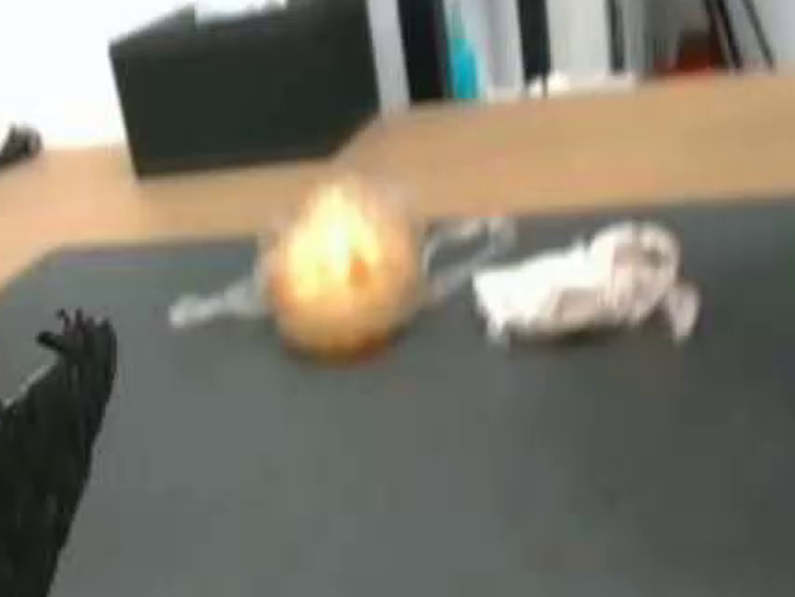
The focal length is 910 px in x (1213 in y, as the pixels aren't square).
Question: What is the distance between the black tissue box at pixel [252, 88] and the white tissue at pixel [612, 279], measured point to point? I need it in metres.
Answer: Just about 0.433 metres.

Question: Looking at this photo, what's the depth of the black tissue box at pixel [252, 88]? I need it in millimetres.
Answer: The black tissue box at pixel [252, 88] sits about 760 millimetres away.

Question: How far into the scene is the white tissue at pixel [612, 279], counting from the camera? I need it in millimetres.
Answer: About 421 millimetres.

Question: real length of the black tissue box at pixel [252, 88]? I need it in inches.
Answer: My estimate is 8.9 inches.

